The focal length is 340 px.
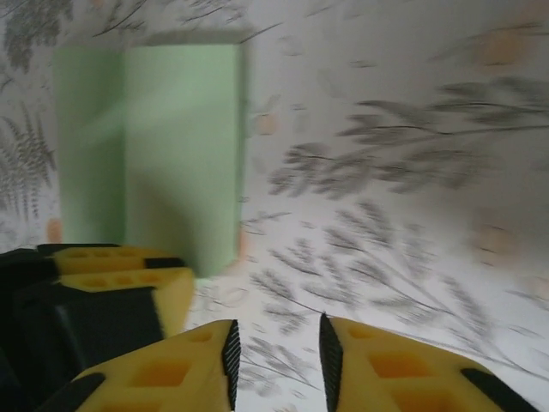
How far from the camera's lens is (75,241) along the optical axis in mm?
236

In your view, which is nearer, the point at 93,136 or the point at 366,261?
the point at 366,261

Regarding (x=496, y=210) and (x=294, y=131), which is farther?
(x=294, y=131)

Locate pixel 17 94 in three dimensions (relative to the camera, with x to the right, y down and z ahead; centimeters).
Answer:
(-21.8, -9.3, 27.9)

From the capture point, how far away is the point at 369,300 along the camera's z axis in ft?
0.450

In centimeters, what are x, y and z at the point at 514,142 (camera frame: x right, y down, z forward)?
(7.4, -2.0, 10.3)

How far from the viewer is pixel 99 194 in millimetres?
221

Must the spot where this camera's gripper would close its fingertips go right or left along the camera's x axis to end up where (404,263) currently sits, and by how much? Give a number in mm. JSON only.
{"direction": "right", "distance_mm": 47}

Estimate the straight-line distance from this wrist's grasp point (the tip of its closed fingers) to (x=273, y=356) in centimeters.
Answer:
8.8

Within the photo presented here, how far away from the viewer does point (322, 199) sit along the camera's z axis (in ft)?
0.465

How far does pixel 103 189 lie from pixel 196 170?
0.083m

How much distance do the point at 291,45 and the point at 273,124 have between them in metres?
0.033

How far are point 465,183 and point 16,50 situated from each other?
33.4 cm

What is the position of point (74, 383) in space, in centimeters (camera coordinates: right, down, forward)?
(-3.7, 3.2, 6.0)

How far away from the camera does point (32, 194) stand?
0.294 meters

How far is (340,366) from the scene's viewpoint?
2.71 inches

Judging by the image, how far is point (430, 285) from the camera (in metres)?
0.123

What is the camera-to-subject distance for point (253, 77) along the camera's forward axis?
0.492ft

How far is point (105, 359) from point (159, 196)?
0.093 m

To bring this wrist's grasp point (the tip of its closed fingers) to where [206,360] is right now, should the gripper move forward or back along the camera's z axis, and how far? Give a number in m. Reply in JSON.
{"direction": "back", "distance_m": 0.026}

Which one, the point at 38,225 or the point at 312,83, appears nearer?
the point at 312,83

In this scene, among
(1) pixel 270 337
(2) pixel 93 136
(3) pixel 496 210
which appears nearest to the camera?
(3) pixel 496 210

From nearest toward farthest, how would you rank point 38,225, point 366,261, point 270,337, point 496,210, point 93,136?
point 496,210
point 366,261
point 270,337
point 93,136
point 38,225

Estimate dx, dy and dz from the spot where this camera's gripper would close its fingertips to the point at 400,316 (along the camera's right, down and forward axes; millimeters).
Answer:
(47, 8, 38)

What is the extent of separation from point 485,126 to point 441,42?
0.031m

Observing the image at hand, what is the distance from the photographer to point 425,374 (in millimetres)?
63
